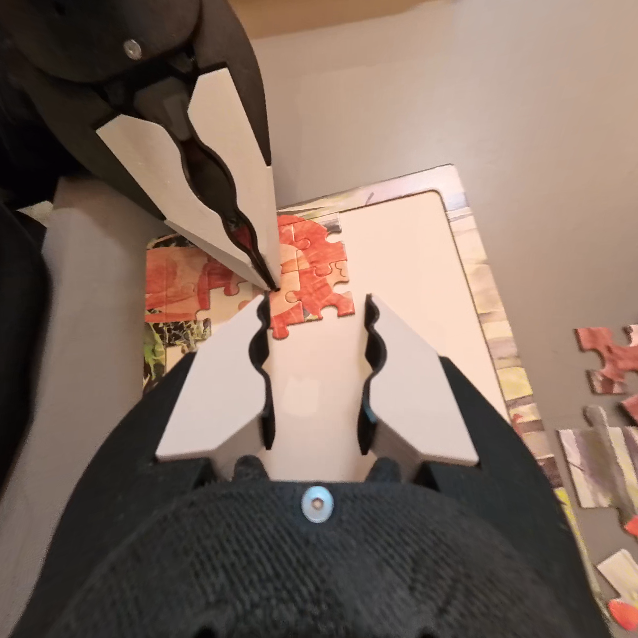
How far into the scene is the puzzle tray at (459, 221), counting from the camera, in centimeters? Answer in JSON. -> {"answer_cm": 15.7}
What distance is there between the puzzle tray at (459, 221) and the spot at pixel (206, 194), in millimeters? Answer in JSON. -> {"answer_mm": 174}
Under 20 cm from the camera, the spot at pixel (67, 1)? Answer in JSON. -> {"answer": true}
